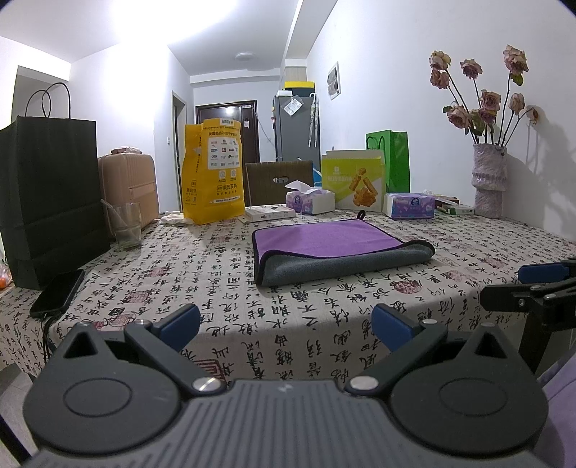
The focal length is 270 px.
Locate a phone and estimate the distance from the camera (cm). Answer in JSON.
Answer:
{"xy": [58, 292], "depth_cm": 32.0}

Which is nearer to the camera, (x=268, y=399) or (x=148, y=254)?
(x=268, y=399)

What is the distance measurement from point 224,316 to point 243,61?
15.191 ft

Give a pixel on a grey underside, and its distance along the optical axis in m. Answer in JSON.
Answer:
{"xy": [336, 269], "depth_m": 0.381}

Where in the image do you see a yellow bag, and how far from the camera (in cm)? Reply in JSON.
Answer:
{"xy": [212, 173], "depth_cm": 73.9}

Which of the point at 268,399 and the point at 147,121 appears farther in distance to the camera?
the point at 147,121

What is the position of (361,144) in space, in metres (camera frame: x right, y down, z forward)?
(0.611, -0.783, 2.038)

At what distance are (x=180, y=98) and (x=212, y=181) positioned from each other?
385.7 centimetres

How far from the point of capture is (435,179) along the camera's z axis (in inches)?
45.50

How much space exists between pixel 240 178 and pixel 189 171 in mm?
163

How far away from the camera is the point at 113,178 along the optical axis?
0.576 meters

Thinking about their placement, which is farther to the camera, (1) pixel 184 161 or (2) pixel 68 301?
(1) pixel 184 161

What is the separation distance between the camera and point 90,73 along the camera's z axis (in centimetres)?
221.6

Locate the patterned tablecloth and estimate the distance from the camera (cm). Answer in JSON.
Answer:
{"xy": [202, 274], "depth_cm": 41.6}

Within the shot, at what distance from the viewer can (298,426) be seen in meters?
0.045

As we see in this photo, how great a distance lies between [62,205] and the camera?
397 millimetres

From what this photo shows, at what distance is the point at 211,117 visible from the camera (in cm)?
463.8

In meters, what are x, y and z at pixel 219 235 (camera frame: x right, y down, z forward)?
(-0.163, -0.013, 0.642)

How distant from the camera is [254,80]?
443.7 centimetres

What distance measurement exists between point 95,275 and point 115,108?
3081mm

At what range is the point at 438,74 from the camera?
2.083ft

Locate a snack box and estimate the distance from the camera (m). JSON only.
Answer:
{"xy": [351, 184], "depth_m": 0.842}

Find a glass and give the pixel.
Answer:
[126,227]
